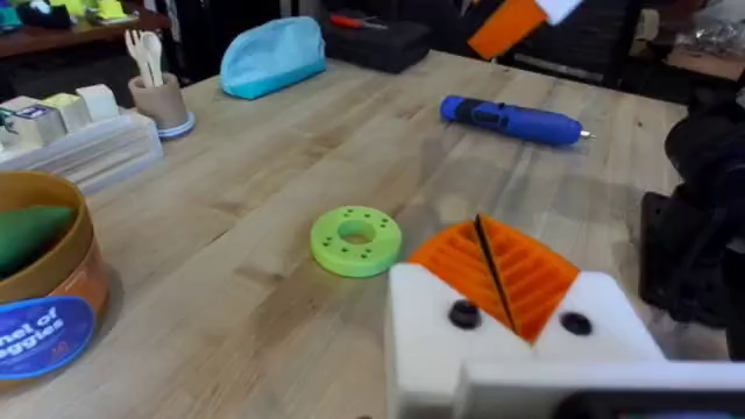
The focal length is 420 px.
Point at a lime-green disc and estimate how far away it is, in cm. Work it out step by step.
Pixel: (355, 233)
Edges: (311, 241), (401, 241)
Size in the image = 401 - 311 = 90 px
Physical size ≈ 8.5 cm
Distance = focal length · physical size / size in the image = 420 · 8.5 / 90 = 39.7 cm
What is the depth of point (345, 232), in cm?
42.8
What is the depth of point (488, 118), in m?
0.632
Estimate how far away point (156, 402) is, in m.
0.287
